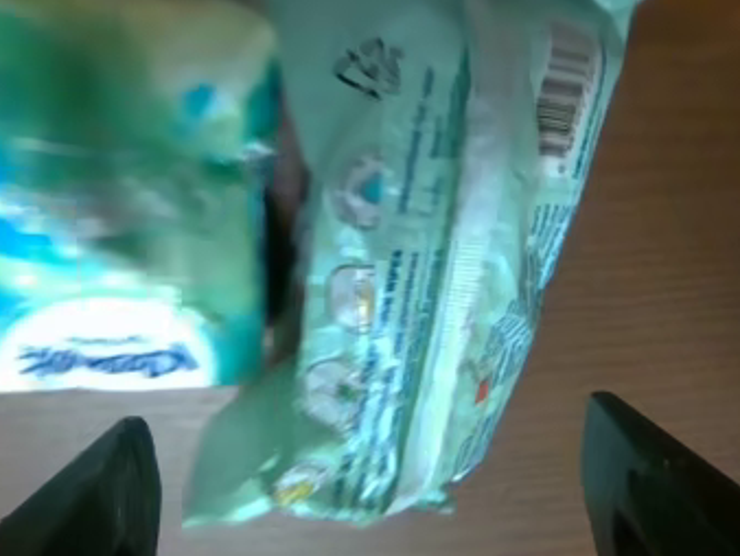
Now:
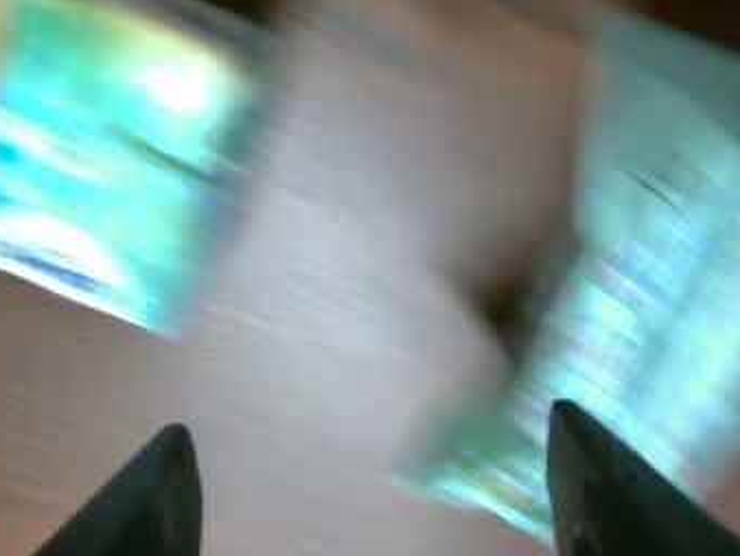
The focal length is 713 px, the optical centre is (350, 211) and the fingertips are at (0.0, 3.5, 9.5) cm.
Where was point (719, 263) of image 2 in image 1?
[475, 165]
